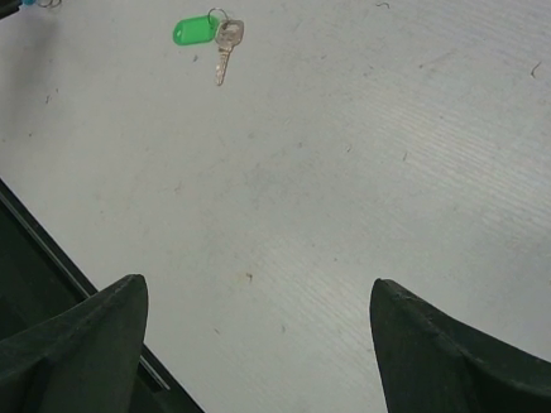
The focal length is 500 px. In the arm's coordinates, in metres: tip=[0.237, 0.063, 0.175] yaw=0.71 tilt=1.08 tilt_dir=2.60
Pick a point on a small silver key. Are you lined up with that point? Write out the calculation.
Small silver key: pixel (233, 28)
Spot straight below the gripper: (415, 290)
Offset right in the picture ≈ -0.136 m
Offset up in the picture ≈ 0.208 m
Picture right, in the arm's axes = (cos(yaw), sin(yaw)) = (cos(0.71), sin(0.71)) = (0.758, 0.652)
Picture up, in the arm's axes = (-sin(yaw), cos(yaw)) = (-0.652, 0.758)
Move = offset right * picture right + offset up * picture up = -0.136 * (0.758, 0.652) + 0.208 * (-0.652, 0.758) = (-0.239, 0.069) m
New position = tip + move = (0.237, 0.063) + (-0.239, 0.069) = (-0.002, 0.132) m
Length of the move = sqrt((-0.239)^2 + 0.069^2) = 0.249 m
Lined up (within 0.02 m)? 0.249 >= 0.02, so no
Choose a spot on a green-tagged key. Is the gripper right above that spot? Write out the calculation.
Green-tagged key: pixel (192, 30)
Spot straight below the gripper: (415, 290)
Offset right in the picture ≈ -0.178 m
Offset up in the picture ≈ 0.218 m
Picture right, in the arm's axes = (cos(yaw), sin(yaw)) = (cos(0.71), sin(0.71)) = (0.758, 0.652)
Picture up, in the arm's axes = (-sin(yaw), cos(yaw)) = (-0.652, 0.758)
Move = offset right * picture right + offset up * picture up = -0.178 * (0.758, 0.652) + 0.218 * (-0.652, 0.758) = (-0.277, 0.049) m
New position = tip + move = (0.237, 0.063) + (-0.277, 0.049) = (-0.040, 0.112) m
Length of the move = sqrt((-0.277)^2 + 0.049^2) = 0.281 m
Lined up (within 0.02 m)? 0.281 >= 0.02, so no
